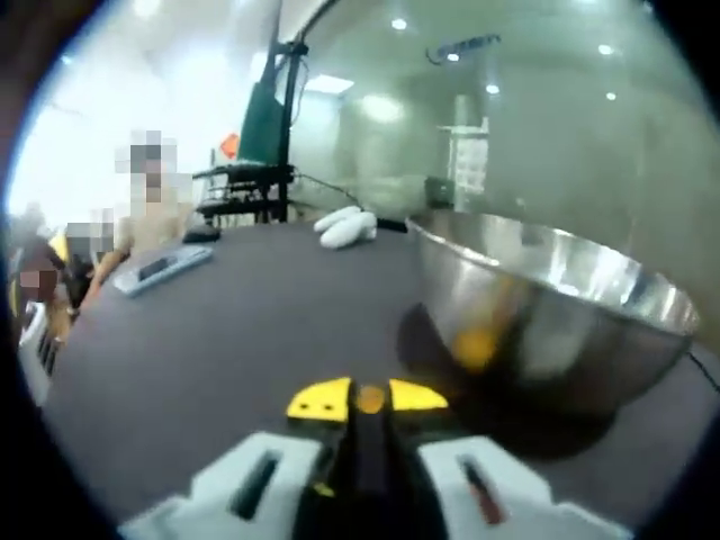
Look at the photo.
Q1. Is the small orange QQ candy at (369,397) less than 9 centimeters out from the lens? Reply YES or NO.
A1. NO.

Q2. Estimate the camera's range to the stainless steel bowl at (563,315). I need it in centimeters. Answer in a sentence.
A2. Relative to the camera, the stainless steel bowl at (563,315) sits at a depth of 4.3 centimeters.

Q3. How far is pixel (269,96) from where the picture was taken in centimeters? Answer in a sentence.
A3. Pixel (269,96) sits 54.9 centimeters from the camera.

